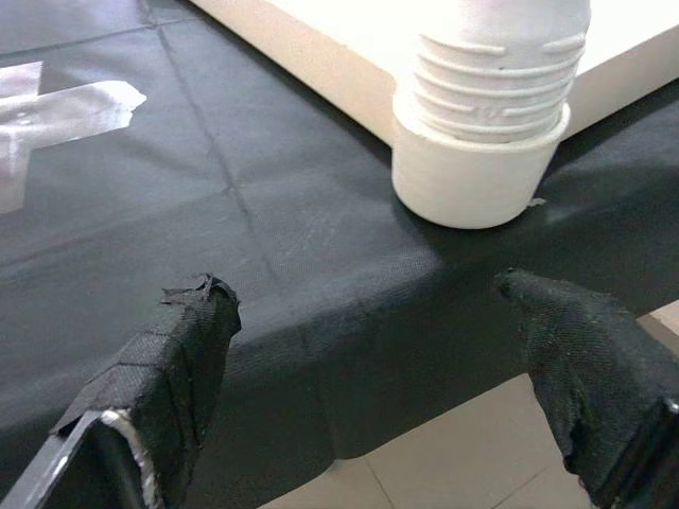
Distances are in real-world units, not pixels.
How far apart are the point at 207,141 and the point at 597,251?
20.8 cm

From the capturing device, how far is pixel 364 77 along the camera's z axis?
0.214 meters

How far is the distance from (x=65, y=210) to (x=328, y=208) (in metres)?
0.128

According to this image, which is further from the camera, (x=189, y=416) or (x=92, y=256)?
(x=92, y=256)

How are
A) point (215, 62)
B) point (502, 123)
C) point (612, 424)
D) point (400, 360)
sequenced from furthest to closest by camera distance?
point (215, 62) > point (400, 360) > point (502, 123) > point (612, 424)

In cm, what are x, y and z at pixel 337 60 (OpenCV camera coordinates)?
(-0.1, -10.2, 22.5)

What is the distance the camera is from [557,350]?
7.9 centimetres

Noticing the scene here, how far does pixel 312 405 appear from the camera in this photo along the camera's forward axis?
182 mm

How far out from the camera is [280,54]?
0.272 metres

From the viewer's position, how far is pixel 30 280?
0.594 feet

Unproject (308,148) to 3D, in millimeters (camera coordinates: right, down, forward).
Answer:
(-17, -56, 229)

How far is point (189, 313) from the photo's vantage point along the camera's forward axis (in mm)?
79

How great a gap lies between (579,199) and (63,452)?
20.3cm

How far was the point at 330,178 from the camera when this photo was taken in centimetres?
21.3

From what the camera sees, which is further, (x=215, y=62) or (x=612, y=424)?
(x=215, y=62)

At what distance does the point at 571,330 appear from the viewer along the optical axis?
0.077 m

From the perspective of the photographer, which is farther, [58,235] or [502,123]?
[58,235]

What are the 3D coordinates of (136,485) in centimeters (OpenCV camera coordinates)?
(-3.0, 3.4, 6.3)

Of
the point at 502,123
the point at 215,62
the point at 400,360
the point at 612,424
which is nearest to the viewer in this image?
the point at 612,424

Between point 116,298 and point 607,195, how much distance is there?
8.55 inches

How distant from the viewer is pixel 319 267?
0.585 ft

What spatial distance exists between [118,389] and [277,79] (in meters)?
0.256

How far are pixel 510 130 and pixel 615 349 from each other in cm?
9.3
